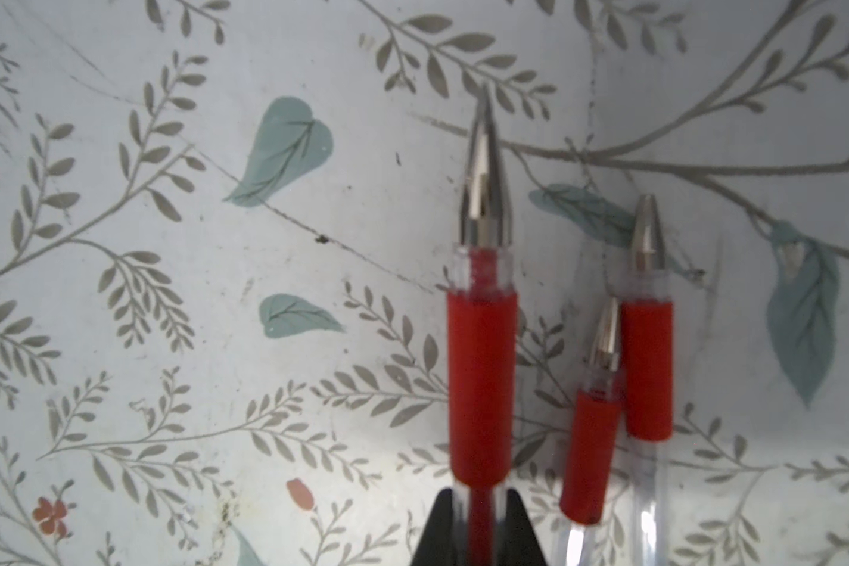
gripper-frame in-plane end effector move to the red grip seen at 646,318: 35 mm to the right, then 43 mm up.
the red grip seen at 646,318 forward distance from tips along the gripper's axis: 13 mm.
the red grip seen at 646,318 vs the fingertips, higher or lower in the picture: Higher.
